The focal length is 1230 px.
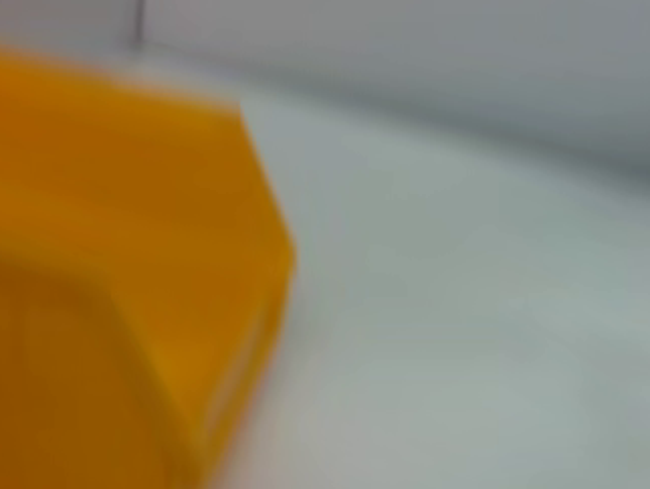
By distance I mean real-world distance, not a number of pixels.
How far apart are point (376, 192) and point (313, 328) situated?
163 mm

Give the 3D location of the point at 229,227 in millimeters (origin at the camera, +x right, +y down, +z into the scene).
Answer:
(-38, -7, 489)

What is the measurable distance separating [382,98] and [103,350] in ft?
1.606

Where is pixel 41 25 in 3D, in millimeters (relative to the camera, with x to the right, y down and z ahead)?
(-161, -124, 709)

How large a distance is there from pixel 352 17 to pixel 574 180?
180 millimetres

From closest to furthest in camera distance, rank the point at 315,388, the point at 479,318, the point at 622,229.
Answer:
the point at 315,388 → the point at 479,318 → the point at 622,229

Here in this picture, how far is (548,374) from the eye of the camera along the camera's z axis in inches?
22.01

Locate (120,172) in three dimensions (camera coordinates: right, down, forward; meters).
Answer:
(-0.081, -0.028, 0.488)

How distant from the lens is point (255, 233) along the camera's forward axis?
489 mm

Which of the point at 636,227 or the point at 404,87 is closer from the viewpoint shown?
the point at 636,227

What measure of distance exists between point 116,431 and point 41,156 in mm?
149

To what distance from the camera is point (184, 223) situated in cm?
49.2

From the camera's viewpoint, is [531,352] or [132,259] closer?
[132,259]

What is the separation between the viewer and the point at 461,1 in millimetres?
788

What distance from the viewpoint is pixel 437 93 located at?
81.9 centimetres

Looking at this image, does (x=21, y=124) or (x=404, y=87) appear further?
(x=404, y=87)

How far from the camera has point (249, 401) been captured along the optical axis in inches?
19.94

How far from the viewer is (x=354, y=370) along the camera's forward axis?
53.9cm

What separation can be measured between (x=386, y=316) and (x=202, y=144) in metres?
0.152

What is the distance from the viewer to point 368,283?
61.0 cm

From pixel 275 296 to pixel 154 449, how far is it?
0.112 m

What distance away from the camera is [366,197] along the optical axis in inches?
27.59

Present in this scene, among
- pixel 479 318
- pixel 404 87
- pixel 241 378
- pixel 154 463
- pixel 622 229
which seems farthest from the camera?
pixel 404 87
